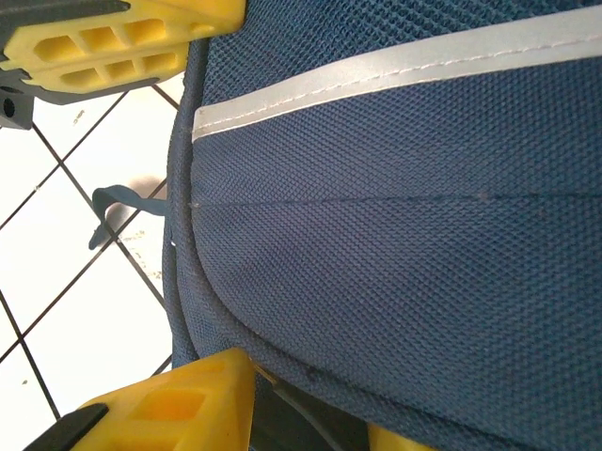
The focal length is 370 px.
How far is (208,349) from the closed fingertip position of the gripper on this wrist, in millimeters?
26

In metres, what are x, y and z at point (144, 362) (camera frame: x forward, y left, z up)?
(0.228, 0.096, -0.082)

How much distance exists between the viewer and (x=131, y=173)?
0.28m

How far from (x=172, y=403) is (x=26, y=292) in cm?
27.5

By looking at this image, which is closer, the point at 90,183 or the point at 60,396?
the point at 60,396

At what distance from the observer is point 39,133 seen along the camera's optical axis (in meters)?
0.33

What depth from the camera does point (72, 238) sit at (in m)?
0.28

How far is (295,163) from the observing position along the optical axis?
0.254ft

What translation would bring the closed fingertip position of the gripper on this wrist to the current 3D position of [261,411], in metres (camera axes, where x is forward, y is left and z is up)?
(0.002, 0.012, -0.012)

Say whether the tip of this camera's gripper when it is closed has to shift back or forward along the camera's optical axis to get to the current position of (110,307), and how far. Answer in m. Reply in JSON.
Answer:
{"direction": "forward", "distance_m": 0.155}

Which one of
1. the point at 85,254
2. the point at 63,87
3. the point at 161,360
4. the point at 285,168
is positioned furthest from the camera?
the point at 85,254

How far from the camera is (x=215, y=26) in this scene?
97mm

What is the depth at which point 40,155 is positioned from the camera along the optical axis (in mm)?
320

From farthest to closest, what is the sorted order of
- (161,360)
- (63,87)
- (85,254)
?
(85,254)
(161,360)
(63,87)

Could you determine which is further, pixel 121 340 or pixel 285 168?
pixel 121 340

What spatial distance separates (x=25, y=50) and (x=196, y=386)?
0.282ft

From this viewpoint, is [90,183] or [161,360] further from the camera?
[90,183]

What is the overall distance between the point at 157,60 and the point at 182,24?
25 mm

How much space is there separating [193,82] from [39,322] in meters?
0.25

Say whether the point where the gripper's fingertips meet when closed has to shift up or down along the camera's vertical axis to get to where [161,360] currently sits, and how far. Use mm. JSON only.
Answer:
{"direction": "down", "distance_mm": 45}

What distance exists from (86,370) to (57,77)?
20.4 cm

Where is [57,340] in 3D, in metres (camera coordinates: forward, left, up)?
(0.254, 0.168, -0.077)

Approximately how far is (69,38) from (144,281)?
0.591 feet

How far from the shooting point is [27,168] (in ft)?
1.05

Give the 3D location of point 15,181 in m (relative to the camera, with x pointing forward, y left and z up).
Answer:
(0.321, 0.249, 0.042)

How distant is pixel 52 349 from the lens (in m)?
0.25

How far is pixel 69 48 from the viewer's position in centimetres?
9.3
